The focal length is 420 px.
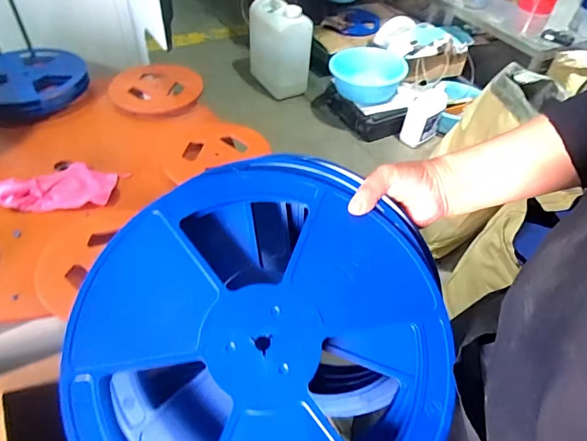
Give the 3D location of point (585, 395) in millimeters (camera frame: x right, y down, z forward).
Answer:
(128, 77, 184)

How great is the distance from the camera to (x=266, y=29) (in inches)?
76.45

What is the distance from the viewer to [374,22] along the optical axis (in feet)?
7.375

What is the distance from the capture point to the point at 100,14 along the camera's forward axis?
1.429m

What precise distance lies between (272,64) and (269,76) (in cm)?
6.5

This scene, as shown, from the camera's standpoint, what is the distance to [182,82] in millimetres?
1299

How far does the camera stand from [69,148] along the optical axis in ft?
3.470

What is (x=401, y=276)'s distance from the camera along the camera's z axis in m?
0.389

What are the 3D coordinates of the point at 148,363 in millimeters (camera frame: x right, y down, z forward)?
(-123, 120, 355)

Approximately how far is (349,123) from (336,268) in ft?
5.491

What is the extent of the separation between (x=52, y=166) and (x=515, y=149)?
3.398 ft

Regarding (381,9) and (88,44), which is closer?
(88,44)

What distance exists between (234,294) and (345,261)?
10.4 cm

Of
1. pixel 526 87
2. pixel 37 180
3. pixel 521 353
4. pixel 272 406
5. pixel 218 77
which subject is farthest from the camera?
pixel 218 77

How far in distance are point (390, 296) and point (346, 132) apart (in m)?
1.689

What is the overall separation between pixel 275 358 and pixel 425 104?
177.9 cm

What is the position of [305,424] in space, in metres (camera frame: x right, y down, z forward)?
(0.010, 0.164, 0.339)

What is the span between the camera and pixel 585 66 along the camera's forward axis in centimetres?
167.6

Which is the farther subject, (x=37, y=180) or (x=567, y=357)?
(x=37, y=180)

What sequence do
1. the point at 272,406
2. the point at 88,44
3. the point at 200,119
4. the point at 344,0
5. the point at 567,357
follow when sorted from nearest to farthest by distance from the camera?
the point at 567,357 → the point at 272,406 → the point at 200,119 → the point at 88,44 → the point at 344,0

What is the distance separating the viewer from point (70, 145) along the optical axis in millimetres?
1060

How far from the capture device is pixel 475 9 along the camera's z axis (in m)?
1.958

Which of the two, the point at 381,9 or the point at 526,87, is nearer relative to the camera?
the point at 526,87
